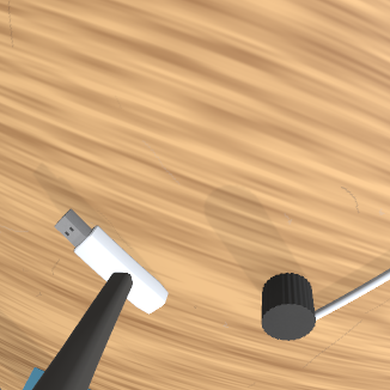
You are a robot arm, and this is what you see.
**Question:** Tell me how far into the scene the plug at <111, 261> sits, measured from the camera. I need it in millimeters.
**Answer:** 146 millimeters.

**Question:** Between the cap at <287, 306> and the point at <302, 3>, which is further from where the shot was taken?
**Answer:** The cap at <287, 306>.

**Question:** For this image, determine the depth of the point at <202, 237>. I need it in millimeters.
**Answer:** 145 millimeters.

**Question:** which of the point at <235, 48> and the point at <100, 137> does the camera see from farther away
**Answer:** The point at <100, 137>.

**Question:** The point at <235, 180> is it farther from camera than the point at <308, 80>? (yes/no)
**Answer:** Yes.

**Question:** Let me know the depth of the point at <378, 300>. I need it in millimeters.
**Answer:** 146 millimeters.

